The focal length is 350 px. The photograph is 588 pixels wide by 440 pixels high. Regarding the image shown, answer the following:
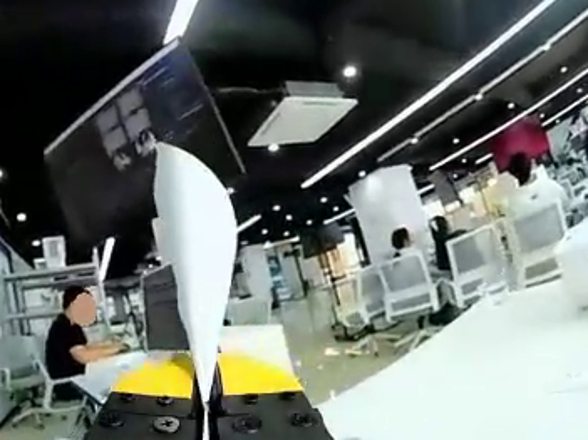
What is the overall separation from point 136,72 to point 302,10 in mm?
2147

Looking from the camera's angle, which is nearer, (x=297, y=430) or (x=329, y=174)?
(x=297, y=430)

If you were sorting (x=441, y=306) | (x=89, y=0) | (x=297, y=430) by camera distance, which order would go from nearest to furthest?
(x=297, y=430)
(x=89, y=0)
(x=441, y=306)

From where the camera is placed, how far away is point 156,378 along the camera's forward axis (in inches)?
3.27

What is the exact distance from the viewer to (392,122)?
14.725ft

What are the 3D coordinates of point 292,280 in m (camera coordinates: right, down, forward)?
(-0.007, 0.869, 5.081)

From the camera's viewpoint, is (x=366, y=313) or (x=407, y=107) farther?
(x=407, y=107)

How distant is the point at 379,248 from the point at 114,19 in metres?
5.138

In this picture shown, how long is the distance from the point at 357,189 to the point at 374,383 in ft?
18.639

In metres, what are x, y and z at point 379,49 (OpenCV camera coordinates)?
(0.911, -1.609, 3.094)

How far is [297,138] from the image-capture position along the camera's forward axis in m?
3.819

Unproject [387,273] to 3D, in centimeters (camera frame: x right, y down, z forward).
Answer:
(87.3, 48.7, 314.3)

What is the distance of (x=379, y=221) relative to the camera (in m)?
6.004

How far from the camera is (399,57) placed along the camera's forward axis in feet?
10.846

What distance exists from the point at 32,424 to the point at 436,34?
18.030 feet

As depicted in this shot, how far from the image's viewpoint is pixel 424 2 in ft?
8.490

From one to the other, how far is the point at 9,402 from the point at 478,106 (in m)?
7.479

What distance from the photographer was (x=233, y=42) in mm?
2508

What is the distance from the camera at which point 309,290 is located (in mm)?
5000

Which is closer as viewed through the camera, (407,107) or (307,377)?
(307,377)

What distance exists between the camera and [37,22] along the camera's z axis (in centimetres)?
156.8

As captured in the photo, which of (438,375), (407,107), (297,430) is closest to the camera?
(297,430)

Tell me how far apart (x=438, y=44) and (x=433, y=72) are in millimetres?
527
